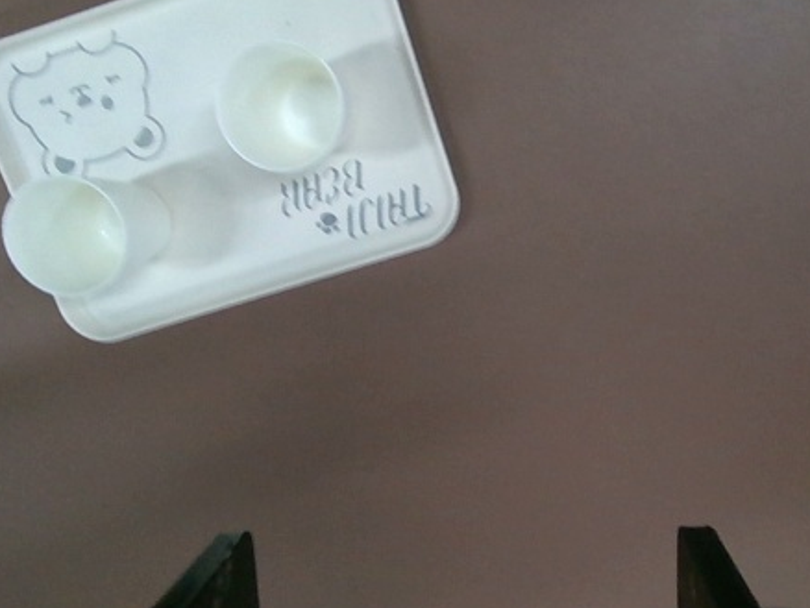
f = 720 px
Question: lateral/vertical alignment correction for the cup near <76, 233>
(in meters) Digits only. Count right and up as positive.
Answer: -0.27, 0.06

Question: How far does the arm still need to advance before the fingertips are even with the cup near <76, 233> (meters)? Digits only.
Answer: 0.31

